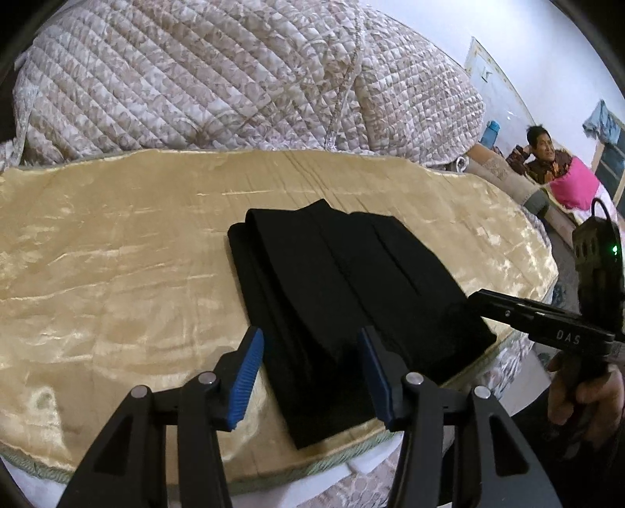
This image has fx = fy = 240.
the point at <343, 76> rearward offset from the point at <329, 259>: 20.5 centimeters
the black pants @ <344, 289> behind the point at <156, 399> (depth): 11.2 centimeters
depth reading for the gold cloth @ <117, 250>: 17.4 centimeters
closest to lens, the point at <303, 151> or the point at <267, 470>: the point at <267, 470>
